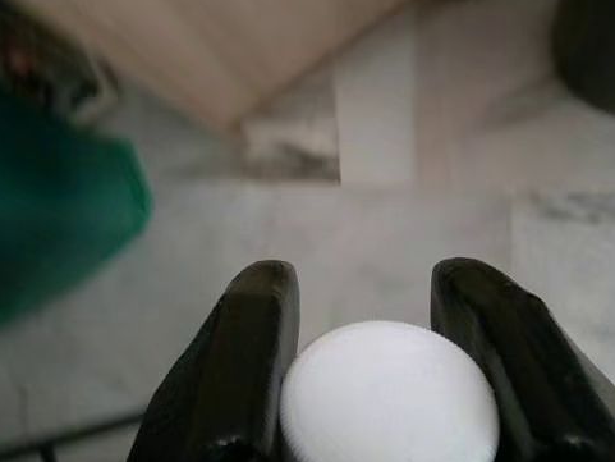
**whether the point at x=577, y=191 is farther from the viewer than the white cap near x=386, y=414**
yes

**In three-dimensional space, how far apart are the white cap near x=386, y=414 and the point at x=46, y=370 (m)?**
roughly 0.916 m

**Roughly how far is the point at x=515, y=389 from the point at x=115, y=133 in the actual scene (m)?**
roughly 0.915 m

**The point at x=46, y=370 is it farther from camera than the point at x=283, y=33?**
yes

